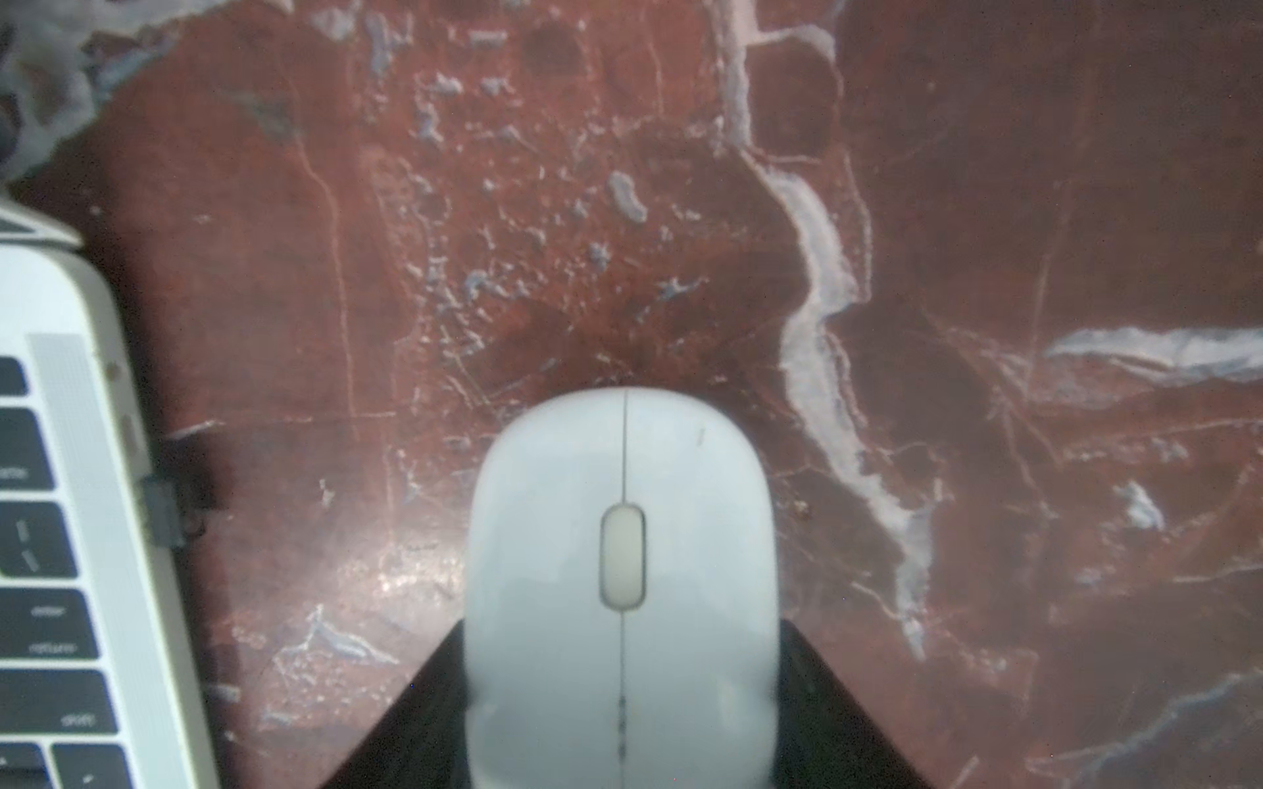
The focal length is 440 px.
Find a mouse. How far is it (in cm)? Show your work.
Position in the image: (625, 612)
Opposite edges: (466, 588), (777, 588)
Apparent size = 777 - 466 = 311 px
Physical size ≈ 5.3 cm
Depth = focal length * physical size / apparent size = 440 * 5.3 / 311 = 7.5 cm
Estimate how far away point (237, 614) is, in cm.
10.4
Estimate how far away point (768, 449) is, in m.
0.099
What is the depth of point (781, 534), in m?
0.103
